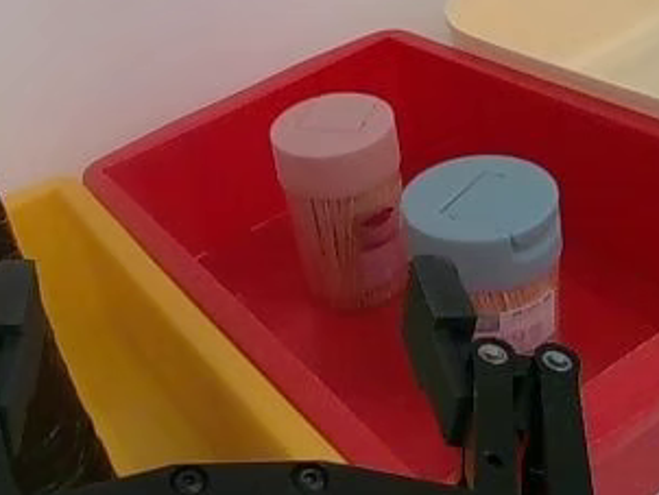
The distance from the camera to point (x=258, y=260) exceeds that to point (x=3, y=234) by 0.226 meters.
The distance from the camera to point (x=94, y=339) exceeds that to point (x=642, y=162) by 0.051 meters.
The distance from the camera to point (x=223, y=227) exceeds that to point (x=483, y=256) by 0.150 meters.
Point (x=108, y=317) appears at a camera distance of 0.383 meters.
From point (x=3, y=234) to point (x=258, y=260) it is 0.230 meters.
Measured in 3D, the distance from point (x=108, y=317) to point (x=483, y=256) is 0.187 meters.
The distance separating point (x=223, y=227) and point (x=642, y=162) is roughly 0.190 meters.
